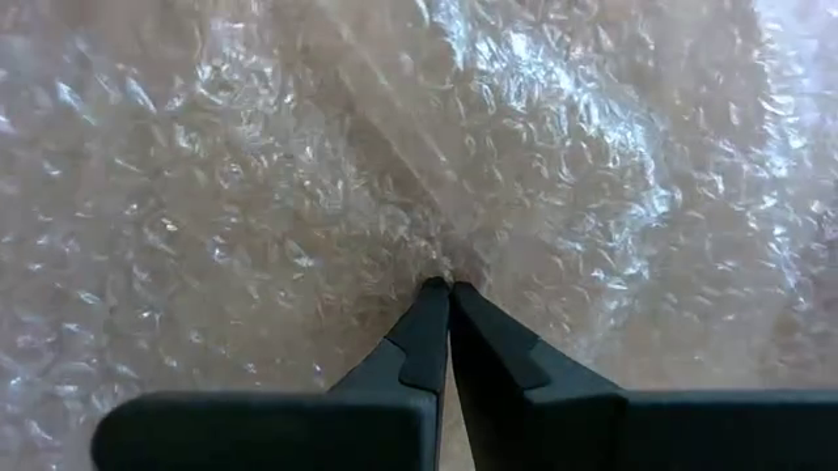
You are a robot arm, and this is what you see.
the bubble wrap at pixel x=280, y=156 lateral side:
left
